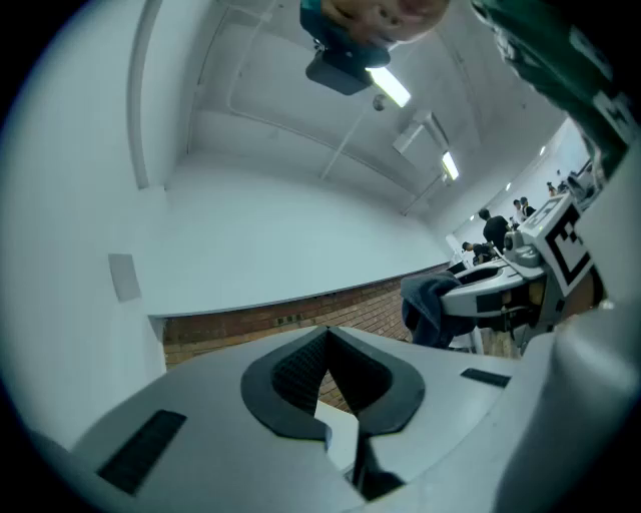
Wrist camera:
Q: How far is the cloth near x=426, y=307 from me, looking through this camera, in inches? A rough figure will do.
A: The cloth near x=426, y=307 sits about 6in away.
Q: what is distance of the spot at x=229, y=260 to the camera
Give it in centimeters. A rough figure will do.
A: Its depth is about 92cm.
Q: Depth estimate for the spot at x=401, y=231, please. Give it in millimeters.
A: It's roughly 2279mm from the lens.
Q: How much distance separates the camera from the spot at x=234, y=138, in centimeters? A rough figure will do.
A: Approximately 132cm.
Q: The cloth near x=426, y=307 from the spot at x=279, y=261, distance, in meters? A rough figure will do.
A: Roughly 1.03m in a straight line.
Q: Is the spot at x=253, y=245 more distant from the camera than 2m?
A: No
